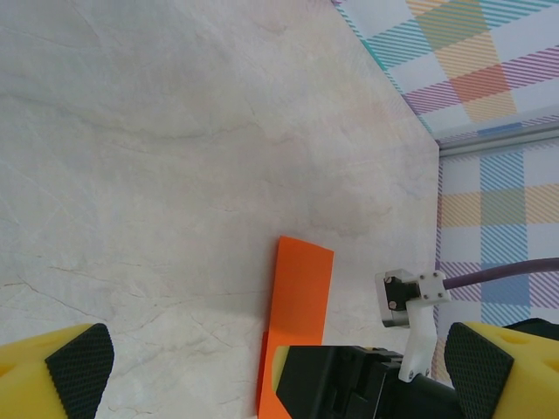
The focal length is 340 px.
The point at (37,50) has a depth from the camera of 9 inches.
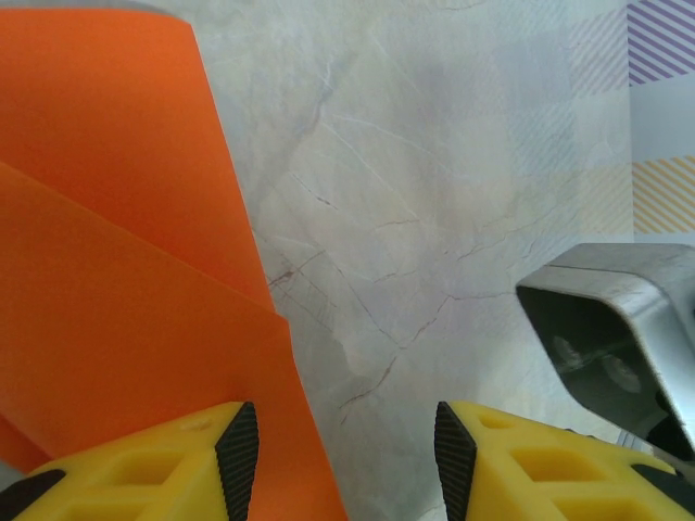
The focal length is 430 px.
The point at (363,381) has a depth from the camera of 5 inches.
